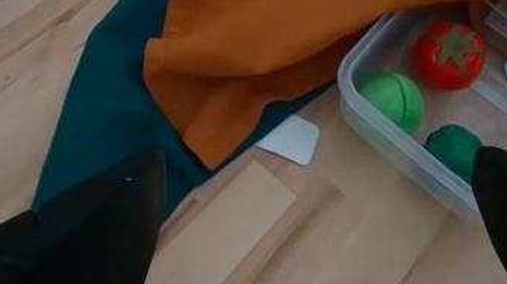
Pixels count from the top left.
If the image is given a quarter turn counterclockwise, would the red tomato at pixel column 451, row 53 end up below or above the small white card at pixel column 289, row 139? above
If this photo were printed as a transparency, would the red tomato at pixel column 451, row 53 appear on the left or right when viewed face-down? left
